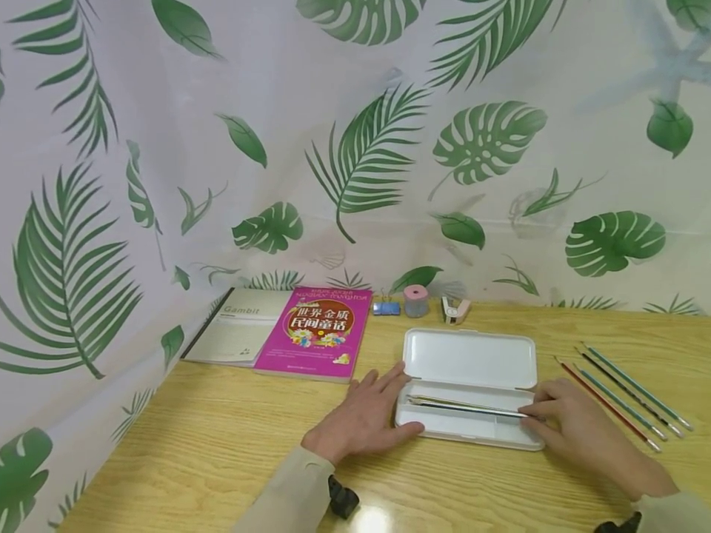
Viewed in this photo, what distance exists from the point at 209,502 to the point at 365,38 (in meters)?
0.663

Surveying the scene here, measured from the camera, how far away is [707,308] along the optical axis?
0.647 m

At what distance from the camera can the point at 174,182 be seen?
581 mm

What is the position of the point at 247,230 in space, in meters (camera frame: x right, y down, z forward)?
(-0.186, -0.069, 0.669)

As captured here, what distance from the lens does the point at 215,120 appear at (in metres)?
0.534

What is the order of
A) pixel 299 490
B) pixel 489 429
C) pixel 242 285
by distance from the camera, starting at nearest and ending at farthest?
1. pixel 299 490
2. pixel 489 429
3. pixel 242 285

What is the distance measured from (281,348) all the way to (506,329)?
1.305 feet

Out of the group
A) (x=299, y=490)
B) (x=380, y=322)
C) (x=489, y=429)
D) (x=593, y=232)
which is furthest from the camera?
(x=380, y=322)

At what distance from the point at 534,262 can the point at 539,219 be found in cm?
10.0

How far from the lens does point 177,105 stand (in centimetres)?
51.2

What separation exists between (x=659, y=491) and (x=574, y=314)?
0.371 meters

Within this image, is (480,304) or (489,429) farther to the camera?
(480,304)

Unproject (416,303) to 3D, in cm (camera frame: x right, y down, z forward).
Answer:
(11.4, 7.6, 70.6)

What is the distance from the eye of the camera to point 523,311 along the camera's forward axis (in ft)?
2.328

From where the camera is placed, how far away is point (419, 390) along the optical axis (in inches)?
22.81

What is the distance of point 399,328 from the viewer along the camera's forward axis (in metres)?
0.709

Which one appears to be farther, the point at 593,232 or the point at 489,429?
the point at 593,232

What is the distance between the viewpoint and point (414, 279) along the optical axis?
740mm

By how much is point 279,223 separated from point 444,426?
0.453 meters

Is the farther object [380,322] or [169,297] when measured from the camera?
[380,322]

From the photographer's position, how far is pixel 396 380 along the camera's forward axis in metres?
0.564

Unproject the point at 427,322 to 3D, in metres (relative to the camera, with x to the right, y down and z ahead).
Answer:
(0.135, 0.116, 0.713)

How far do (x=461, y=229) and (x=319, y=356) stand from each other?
1.098 feet
